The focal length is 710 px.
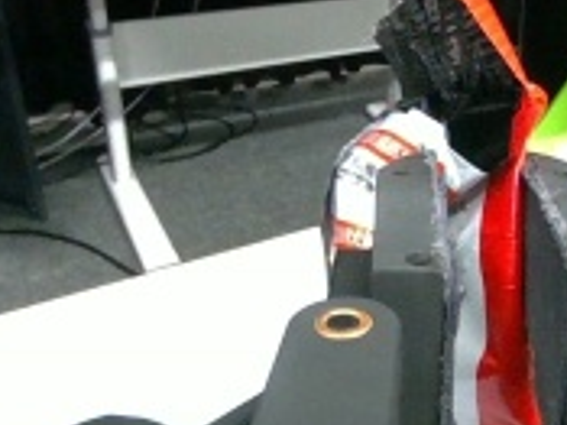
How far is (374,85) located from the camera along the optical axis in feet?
7.106

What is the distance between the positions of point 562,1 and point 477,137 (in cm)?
145.4

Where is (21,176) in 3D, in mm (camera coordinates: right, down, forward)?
(-480, -70, 1428)

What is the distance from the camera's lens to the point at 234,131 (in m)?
1.969

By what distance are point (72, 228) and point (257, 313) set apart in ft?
4.294

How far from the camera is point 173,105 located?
205.1 centimetres

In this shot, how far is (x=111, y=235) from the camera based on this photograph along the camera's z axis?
63.80 inches

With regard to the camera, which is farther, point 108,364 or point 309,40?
point 309,40

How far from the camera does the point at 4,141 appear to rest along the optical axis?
1.388 metres

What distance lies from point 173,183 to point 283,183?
0.261m

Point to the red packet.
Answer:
(468,24)

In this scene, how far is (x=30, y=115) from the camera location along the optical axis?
190.2 cm

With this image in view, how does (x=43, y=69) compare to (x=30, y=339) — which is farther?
(x=43, y=69)

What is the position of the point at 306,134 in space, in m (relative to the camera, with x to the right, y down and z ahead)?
(0.067, -0.214, 1.946)

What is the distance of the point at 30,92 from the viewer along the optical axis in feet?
6.002

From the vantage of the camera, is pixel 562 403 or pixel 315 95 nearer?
pixel 562 403

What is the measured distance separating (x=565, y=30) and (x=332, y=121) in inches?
30.04

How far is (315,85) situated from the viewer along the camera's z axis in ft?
7.117
